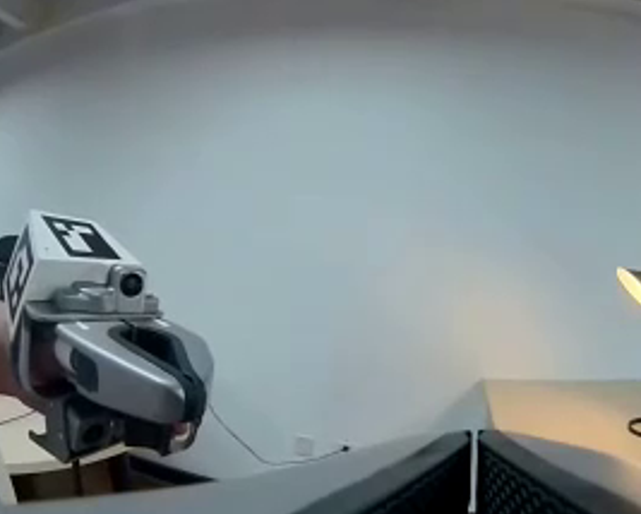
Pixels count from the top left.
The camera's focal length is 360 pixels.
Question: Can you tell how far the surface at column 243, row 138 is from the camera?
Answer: 173 cm.

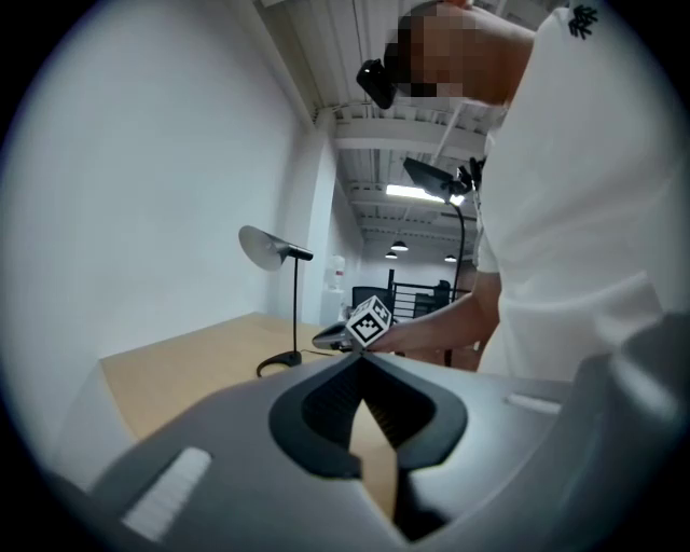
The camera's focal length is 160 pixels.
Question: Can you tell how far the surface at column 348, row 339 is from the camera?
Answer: 39 cm.

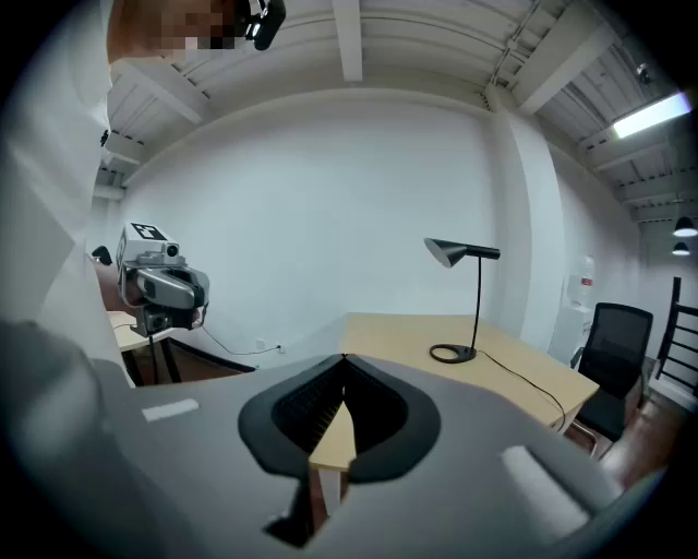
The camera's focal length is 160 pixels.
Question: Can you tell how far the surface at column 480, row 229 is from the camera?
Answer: 100 cm.

